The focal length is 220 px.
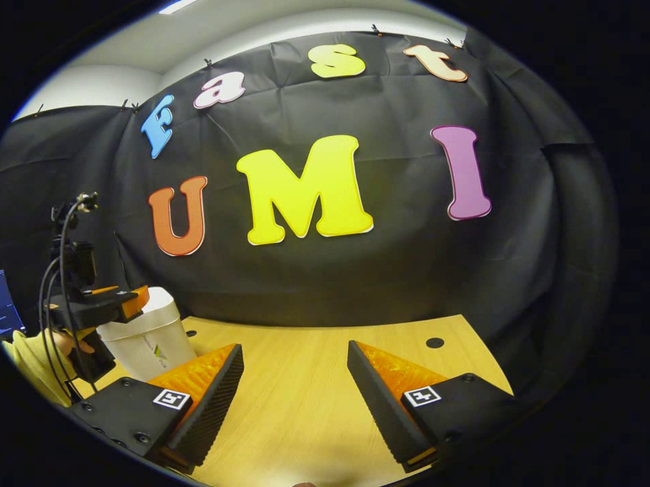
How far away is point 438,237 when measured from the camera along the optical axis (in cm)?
55.8

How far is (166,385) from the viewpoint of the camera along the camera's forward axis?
6.3 cm

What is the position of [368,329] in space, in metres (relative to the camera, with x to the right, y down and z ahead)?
(0.150, 0.316, 0.650)

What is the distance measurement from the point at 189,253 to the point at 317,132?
645 millimetres

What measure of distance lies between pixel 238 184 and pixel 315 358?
2.073 feet

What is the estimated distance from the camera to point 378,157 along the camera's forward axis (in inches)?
21.50

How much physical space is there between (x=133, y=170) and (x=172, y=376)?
114.3cm

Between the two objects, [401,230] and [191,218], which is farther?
[191,218]

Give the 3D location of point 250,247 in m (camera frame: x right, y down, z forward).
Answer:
(-0.228, 0.015, 0.641)

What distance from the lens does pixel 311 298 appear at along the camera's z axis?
2.163 feet

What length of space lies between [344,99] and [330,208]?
0.411 metres

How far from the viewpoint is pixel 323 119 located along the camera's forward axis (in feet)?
1.827

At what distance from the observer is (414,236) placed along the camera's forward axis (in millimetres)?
565

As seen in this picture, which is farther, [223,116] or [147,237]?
[147,237]

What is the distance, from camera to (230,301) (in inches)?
27.39

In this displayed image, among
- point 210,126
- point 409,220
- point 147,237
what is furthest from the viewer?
point 147,237

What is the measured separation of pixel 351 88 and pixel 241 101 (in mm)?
393

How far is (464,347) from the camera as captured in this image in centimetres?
44.9

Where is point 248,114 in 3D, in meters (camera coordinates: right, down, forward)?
(-0.243, -0.512, 0.593)

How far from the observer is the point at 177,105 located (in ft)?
2.025

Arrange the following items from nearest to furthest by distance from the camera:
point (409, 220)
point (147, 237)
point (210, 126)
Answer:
point (409, 220) → point (210, 126) → point (147, 237)

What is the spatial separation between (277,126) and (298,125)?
0.219 feet

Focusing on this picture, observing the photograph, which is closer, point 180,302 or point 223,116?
point 223,116
